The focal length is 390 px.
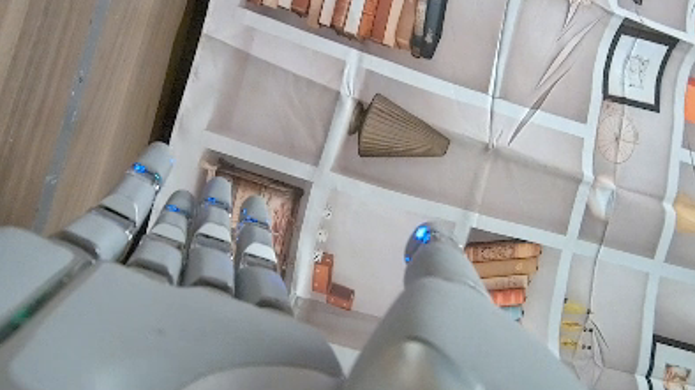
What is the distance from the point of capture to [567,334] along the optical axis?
0.588 m

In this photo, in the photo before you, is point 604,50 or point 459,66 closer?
point 459,66

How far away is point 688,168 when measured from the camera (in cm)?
66.0

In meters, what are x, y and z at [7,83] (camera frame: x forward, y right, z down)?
(0.158, -0.157, -0.048)

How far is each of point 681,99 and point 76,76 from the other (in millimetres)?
795

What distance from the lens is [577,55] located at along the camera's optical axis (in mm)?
614

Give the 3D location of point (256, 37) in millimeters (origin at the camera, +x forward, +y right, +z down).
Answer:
(463, -112, -177)

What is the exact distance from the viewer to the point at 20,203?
190 mm

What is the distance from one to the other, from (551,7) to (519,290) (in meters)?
0.365

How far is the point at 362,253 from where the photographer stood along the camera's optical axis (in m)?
0.512

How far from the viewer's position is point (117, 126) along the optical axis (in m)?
0.311

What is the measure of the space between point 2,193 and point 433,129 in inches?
18.43

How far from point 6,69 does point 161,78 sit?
27.7 cm

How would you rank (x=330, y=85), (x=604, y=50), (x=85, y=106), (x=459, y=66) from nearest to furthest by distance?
(x=85, y=106) → (x=330, y=85) → (x=459, y=66) → (x=604, y=50)

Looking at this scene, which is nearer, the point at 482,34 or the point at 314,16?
the point at 314,16

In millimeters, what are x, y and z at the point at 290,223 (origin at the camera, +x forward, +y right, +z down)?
(482, -74, 33)

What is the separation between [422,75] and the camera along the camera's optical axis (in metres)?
0.538

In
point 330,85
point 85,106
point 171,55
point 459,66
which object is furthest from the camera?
point 459,66

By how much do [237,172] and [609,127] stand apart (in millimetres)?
529

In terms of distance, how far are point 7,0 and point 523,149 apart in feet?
1.870

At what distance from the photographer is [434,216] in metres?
0.544

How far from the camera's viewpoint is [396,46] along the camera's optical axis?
0.528 m

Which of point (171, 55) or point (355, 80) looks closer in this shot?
point (171, 55)
